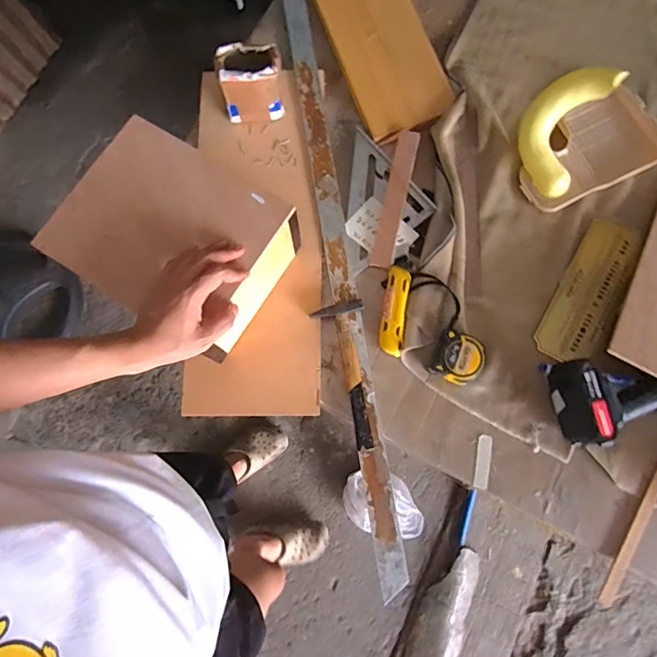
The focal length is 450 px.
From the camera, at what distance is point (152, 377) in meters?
1.375

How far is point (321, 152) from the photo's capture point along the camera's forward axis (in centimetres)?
69.7

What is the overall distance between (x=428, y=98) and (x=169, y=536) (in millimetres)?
702

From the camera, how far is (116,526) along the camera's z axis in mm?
389

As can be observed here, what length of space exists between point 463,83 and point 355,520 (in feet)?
3.659

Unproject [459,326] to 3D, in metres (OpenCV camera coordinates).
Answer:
(0.184, -0.003, 0.630)

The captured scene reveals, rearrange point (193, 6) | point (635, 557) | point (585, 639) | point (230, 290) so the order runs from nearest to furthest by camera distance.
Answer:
1. point (230, 290)
2. point (635, 557)
3. point (585, 639)
4. point (193, 6)

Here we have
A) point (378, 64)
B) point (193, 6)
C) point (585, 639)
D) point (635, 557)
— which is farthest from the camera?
point (193, 6)

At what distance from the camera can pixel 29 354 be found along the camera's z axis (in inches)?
16.18

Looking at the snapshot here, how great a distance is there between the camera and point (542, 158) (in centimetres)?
64.0

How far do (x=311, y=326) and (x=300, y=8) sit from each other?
53.5 centimetres

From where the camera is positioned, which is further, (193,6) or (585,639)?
(193,6)

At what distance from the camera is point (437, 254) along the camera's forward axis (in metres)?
0.641

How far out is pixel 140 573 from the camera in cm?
34.7

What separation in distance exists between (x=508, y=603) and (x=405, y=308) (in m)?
1.104

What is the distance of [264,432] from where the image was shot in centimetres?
132.0

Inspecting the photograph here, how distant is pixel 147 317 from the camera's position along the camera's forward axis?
0.481 metres

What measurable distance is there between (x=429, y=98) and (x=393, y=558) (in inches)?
26.62

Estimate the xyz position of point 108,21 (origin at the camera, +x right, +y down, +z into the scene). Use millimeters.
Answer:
(-802, -1120, 1630)

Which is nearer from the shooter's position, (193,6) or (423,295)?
(423,295)

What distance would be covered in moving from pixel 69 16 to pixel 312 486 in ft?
6.069

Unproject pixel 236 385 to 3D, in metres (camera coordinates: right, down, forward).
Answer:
(-0.129, 0.081, 0.629)

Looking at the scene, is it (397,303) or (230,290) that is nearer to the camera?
(230,290)
